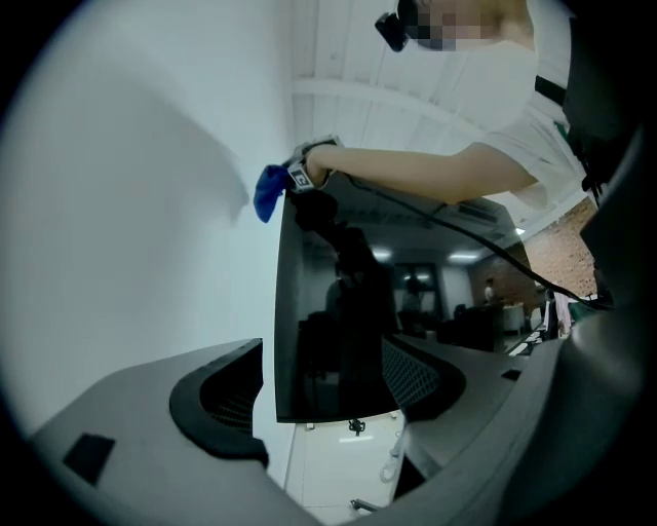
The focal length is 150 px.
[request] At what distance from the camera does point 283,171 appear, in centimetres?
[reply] Approx. 37.3 cm
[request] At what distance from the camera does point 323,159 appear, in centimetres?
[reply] Approx. 28.1 cm
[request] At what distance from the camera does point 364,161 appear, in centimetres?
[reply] Approx. 25.3 cm
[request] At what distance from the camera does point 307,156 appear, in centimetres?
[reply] Approx. 30.5 cm
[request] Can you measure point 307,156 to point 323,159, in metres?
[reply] Approx. 0.053 m
